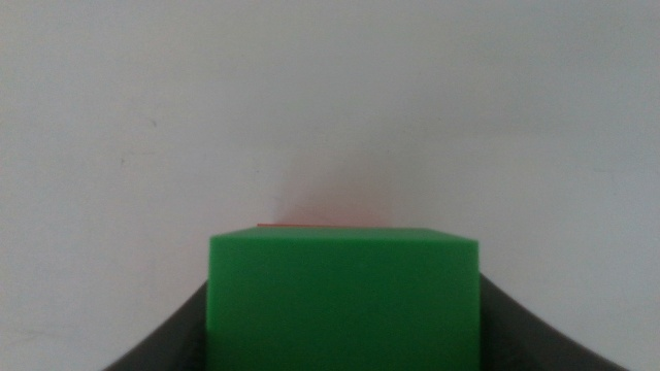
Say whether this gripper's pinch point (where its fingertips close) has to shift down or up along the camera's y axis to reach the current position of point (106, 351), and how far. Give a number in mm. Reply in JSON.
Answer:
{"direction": "down", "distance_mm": 31}

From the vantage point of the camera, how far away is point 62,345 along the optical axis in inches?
6.88

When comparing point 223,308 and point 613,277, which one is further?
point 613,277

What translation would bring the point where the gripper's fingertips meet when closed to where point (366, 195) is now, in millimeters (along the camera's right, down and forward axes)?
(11, -27, 69)

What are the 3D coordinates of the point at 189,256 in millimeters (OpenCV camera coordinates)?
(-54, 27, 182)

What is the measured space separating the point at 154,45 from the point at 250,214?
7.9cm

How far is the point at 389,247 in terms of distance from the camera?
0.093 metres

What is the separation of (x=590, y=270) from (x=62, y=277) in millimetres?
208

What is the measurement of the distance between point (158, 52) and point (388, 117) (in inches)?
3.83

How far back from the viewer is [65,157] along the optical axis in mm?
182

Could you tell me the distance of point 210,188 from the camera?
0.607 feet

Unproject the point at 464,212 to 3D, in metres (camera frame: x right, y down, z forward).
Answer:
(0.055, 0.011, 0.191)

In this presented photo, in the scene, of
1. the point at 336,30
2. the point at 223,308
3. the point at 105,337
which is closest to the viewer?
the point at 223,308

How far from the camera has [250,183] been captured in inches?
7.33

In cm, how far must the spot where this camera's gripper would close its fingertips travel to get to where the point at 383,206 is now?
7.5

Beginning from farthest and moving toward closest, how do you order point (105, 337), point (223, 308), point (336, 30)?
1. point (336, 30)
2. point (105, 337)
3. point (223, 308)

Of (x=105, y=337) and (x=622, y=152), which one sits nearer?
(x=105, y=337)

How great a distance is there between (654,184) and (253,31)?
181 mm

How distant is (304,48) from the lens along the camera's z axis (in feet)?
0.638

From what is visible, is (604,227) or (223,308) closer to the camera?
(223,308)

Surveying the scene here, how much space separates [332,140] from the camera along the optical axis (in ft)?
0.624

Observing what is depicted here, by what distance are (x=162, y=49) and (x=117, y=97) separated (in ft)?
0.086

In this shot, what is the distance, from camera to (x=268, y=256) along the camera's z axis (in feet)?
0.300

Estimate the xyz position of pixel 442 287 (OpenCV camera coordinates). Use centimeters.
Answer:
(2.3, 2.0, 9.3)

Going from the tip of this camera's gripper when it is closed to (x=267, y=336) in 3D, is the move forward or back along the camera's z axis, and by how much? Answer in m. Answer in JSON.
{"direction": "back", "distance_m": 0.029}

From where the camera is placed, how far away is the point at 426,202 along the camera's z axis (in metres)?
0.190

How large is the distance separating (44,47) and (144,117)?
0.049m
